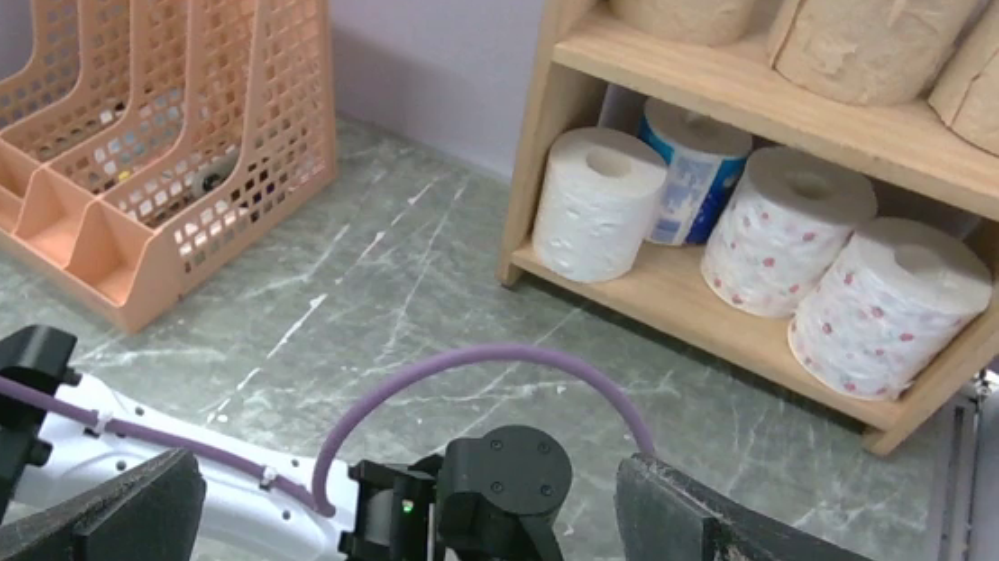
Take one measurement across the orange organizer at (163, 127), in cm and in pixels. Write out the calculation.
True span ≈ 36.6 cm
Edges: (33, 4), (303, 203)
Span in the image = √((303 - 33)² + (203 - 4)²) = 335 px
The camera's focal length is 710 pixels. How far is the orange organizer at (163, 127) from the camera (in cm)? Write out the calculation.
Distance from the camera = focal length × true span / span in the image = 710 × 36.6 / 335 = 77.6 cm
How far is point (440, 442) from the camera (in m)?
0.64
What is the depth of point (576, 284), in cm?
68.7
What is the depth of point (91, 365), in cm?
66.7
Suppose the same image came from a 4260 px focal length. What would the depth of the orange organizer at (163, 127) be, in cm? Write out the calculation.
Distance from the camera = focal length × true span / span in the image = 4260 × 36.6 / 335 = 465.4 cm
